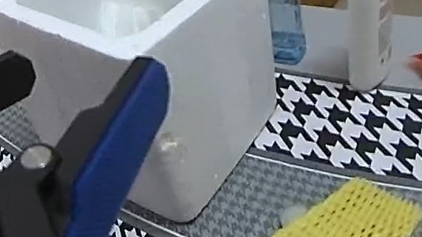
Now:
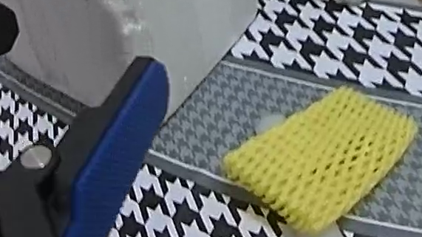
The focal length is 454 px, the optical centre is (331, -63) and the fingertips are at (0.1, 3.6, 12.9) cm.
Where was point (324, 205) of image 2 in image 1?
out of view
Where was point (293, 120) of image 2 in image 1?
[314, 212]
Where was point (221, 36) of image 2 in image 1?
[244, 132]
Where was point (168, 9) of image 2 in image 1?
[197, 124]
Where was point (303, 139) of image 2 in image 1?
[322, 229]
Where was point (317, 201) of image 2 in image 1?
out of view
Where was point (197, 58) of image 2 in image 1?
[224, 153]
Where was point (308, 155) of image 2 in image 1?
out of view
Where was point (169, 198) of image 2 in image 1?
out of view
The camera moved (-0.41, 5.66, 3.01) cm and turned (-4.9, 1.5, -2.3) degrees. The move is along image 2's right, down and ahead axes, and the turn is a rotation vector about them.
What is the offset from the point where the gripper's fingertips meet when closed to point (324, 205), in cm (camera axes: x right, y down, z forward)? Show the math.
In image 1: out of view, so can't triangulate
Depth ≈ 20.1 cm
Right of the camera ≈ -0.4 cm
Down from the camera ≈ 13.6 cm
From the fingertips = (right, down, depth) - fingertips = (-0.4, 13.6, 20.1) - (0.1, 3.6, 12.9) = (-0.5, 10.0, 7.2) cm
Between the fingers? no
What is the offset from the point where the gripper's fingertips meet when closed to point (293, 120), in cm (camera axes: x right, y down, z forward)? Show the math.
In image 1: (314, 212)
Lens distortion: too large to triangulate
Depth ≈ 26.0 cm
Right of the camera ≈ -2.3 cm
Down from the camera ≈ 11.1 cm
From the fingertips = (right, down, depth) - fingertips = (-2.3, 11.1, 26.0) - (0.1, 3.6, 12.9) = (-2.4, 7.5, 13.1) cm
Between the fingers? no
